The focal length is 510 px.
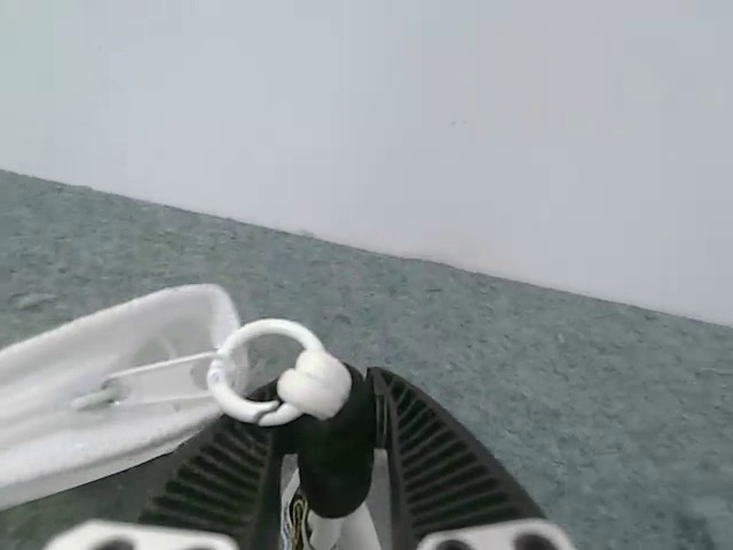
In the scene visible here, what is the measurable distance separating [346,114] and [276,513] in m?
0.347

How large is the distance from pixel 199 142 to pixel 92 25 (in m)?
0.106

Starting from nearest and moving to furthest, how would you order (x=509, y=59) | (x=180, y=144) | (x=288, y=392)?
(x=288, y=392) < (x=509, y=59) < (x=180, y=144)

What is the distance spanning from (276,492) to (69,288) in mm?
303

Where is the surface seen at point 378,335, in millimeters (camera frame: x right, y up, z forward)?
(0, -42, 361)

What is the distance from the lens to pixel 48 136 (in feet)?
1.381

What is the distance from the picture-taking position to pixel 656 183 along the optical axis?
15.52 inches

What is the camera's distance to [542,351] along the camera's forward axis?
38.3cm

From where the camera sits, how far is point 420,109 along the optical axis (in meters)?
0.388

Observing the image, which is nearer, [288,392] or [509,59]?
[288,392]

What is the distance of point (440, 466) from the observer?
0.304ft

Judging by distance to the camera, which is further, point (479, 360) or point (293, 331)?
point (479, 360)

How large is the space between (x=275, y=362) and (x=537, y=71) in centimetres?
26.6

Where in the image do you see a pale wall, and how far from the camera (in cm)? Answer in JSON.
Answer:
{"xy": [402, 115], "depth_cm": 39.2}

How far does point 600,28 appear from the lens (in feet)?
1.108

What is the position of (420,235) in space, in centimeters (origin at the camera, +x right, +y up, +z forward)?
(3.7, 3.5, 44.7)

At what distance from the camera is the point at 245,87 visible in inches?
15.35

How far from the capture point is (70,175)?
0.440 m

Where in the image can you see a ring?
(267, 328)
